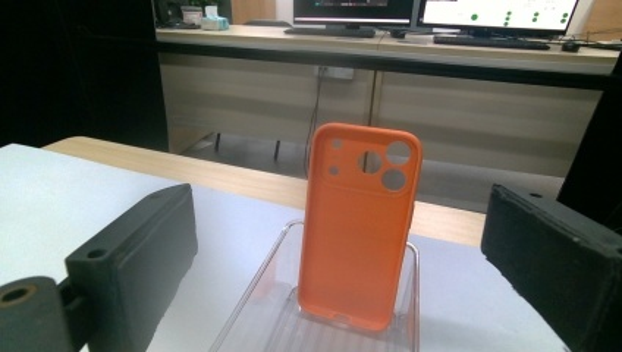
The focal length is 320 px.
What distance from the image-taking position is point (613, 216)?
1002mm

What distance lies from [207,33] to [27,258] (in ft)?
4.514

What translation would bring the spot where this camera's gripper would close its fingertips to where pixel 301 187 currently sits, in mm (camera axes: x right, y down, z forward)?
(-22, 11, 361)

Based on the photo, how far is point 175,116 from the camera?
1.710 meters

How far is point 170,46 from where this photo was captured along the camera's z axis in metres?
1.128

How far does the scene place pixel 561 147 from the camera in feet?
4.213

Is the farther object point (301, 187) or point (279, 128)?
point (279, 128)

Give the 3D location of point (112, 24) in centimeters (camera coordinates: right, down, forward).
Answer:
(-73.8, -56.4, 117.9)

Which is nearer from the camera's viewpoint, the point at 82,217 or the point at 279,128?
the point at 82,217

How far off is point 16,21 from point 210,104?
0.745 metres

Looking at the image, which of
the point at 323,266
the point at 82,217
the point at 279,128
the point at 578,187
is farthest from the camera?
the point at 279,128

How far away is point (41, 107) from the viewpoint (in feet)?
3.957

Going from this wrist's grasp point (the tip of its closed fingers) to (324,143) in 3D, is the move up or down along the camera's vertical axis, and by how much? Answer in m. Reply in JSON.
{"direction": "up", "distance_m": 0.030}

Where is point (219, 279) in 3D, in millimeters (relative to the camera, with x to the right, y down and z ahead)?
(-83, 95, 290)

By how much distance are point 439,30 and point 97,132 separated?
165.8 centimetres

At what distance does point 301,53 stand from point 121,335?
1036 mm

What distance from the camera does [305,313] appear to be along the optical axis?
0.259 metres

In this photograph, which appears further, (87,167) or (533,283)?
(87,167)

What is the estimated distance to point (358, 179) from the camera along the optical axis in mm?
227

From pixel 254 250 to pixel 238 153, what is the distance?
1.814 m

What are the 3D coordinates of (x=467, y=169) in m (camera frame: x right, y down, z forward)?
(0.933, -0.035, 1.891)

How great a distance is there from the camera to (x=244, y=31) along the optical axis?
1548 mm

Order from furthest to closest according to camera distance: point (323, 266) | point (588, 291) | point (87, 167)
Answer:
point (87, 167), point (323, 266), point (588, 291)

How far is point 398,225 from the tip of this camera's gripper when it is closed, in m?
0.130

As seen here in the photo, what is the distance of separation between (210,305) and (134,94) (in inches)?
51.05

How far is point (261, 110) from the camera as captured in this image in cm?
155.6

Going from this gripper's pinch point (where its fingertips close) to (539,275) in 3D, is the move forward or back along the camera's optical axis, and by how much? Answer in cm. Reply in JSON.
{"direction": "back", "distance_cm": 3.6}
